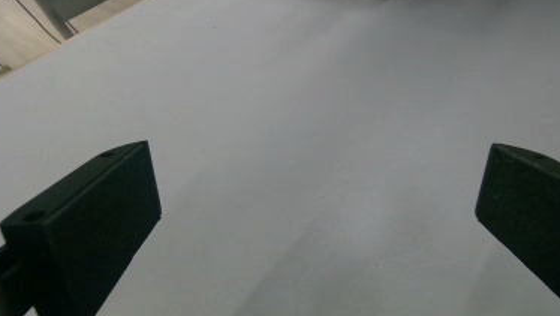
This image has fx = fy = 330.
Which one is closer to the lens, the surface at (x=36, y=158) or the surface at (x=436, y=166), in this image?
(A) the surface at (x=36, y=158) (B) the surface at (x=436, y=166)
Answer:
(B)
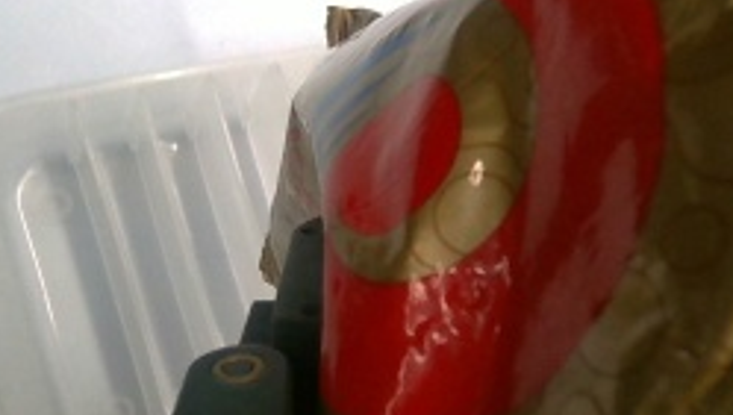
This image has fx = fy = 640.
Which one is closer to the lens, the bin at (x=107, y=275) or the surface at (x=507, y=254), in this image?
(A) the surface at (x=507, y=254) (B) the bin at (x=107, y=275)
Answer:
(A)
